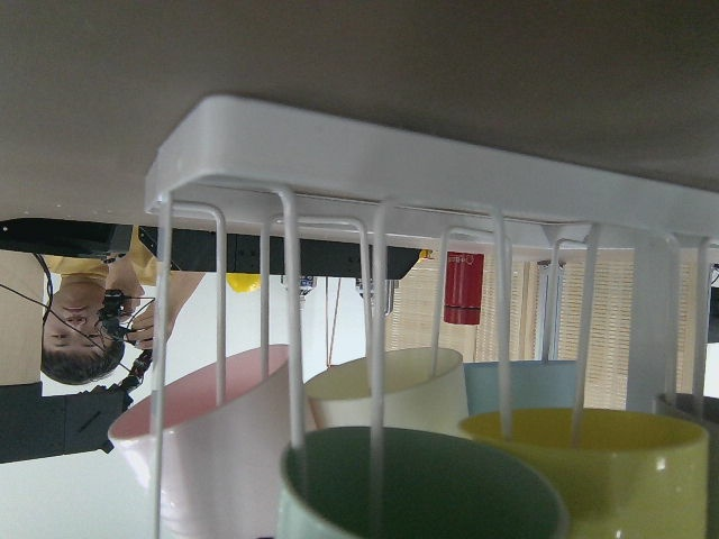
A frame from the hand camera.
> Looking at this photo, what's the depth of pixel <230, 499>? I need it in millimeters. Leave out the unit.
179
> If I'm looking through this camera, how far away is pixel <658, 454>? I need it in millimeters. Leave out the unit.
132
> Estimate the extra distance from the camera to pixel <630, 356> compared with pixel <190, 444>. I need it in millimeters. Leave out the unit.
85
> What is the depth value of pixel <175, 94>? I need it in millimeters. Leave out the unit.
96
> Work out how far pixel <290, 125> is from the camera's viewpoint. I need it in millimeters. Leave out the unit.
98
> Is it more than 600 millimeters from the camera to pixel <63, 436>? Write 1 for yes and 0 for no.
1
